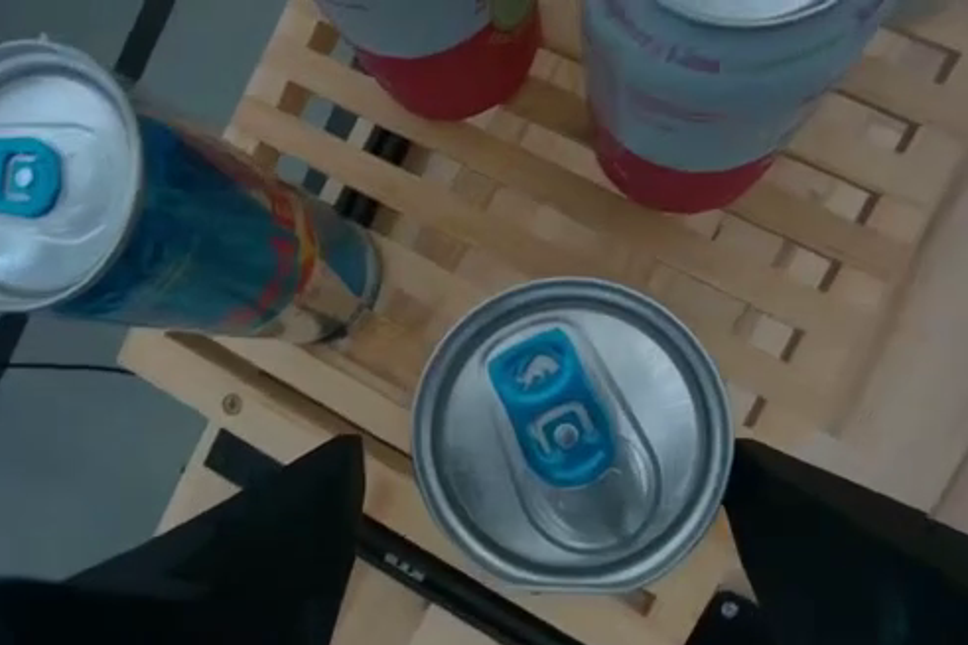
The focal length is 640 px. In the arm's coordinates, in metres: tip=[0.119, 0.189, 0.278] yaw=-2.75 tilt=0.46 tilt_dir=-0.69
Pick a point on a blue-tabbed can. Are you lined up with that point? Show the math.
Blue-tabbed can: at (572, 434)
Going straight down, the gripper lands at: (561, 472)
Offset right in the image ≈ 0.003 m
Offset up in the image ≈ 0.006 m
Image right, in the arm's axes = (cos(yaw), sin(yaw)) = (cos(-2.75), sin(-2.75)) = (-0.924, -0.382)
Image up, in the arm's axes = (-sin(yaw), cos(yaw)) = (0.382, -0.924)
Move = offset right × image right + offset up × image up = 0.003 × (-0.924, -0.382) + 0.006 × (0.382, -0.924) = (0.000, -0.007) m
New position = tip + move = (0.119, 0.189) + (0.000, -0.007) = (0.119, 0.182) m
Length of the move = √(0.000² + (-0.007)²) = 0.007 m
Lined up (within 0.02 m)? 0.007 < 0.02, so yes
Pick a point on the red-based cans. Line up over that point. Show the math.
Red-based cans: at (696, 99)
Going straight down, the gripper lands at: (561, 472)
Offset right in the image ≈ 0.025 m
Offset up in the image ≈ 0.075 m
Image right, in the arm's axes = (cos(yaw), sin(yaw)) = (cos(-2.75), sin(-2.75)) = (-0.924, -0.382)
Image up, in the arm's axes = (-sin(yaw), cos(yaw)) = (0.382, -0.924)
Move = offset right × image right + offset up × image up = 0.025 × (-0.924, -0.382) + 0.075 × (0.382, -0.924) = (0.006, -0.079) m
New position = tip + move = (0.119, 0.189) + (0.006, -0.079) = (0.125, 0.110) m
Length of the move = √(0.006² + (-0.079)²) = 0.079 m
Already lined up (within 0.02 m)? 0.079 ≥ 0.02, so no
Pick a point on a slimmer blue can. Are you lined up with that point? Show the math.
Slimmer blue can: at (127, 198)
Going straight down, the gripper lands at: (561, 472)
Offset right in the image ≈ -0.081 m
Offset up in the image ≈ 0.051 m
Image right, in the arm's axes = (cos(yaw), sin(yaw)) = (cos(-2.75), sin(-2.75)) = (-0.924, -0.382)
Image up, in the arm's axes = (-sin(yaw), cos(yaw)) = (0.382, -0.924)
Move = offset right × image right + offset up × image up = -0.081 × (-0.924, -0.382) + 0.051 × (0.382, -0.924) = (0.094, -0.016) m
New position = tip + move = (0.119, 0.189) + (0.094, -0.016) = (0.213, 0.173) m
Length of the move = √(0.094² + (-0.016)²) = 0.095 m
Lined up (within 0.02 m)? 0.095 ≥ 0.02, so no
